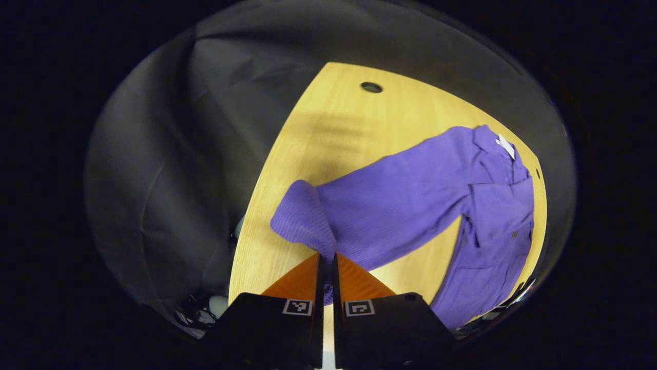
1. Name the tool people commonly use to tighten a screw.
A screwdriver
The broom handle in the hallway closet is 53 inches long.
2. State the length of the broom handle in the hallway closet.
53 inches
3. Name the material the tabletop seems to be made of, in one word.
Wood
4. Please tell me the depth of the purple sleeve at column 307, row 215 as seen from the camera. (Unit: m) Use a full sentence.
The range from the camera to the purple sleeve at column 307, row 215 is 0.179 metres.
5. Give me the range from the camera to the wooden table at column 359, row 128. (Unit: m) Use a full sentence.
From where the picture was taken, the wooden table at column 359, row 128 is about 0.257 metres away.
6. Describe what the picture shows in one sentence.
A gripper with orange fingers is at the end of a sleeve of a purple garment spread out on a light wooden table, with dark fabric to the left.
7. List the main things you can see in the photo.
garment, table, gripper, dark fabric
